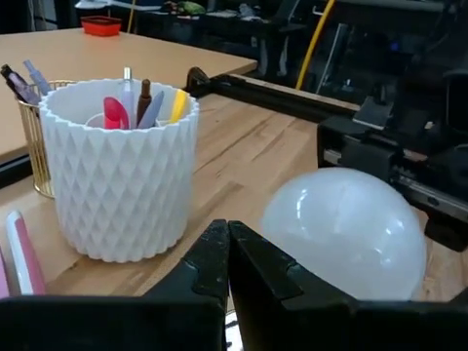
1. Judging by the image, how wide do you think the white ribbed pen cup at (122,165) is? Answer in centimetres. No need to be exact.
Just about 11 centimetres.
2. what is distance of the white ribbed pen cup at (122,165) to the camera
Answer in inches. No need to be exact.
8 inches.
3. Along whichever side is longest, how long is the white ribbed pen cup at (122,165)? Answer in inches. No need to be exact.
It comes to about 6 inches.
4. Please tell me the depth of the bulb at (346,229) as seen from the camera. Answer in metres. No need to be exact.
It's roughly 0.13 metres from the lens.
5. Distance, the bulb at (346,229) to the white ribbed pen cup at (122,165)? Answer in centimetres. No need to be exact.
It's about 14 centimetres.
